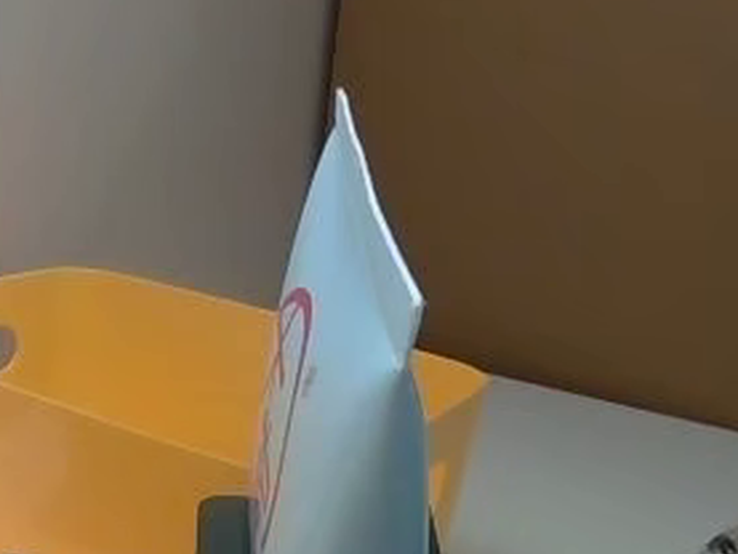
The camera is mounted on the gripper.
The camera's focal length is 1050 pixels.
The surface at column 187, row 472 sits 0.408 meters from the camera.
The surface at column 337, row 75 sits 0.986 meters from the camera.
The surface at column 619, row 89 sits 0.866 meters from the camera.
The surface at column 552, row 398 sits 0.906 meters from the camera.
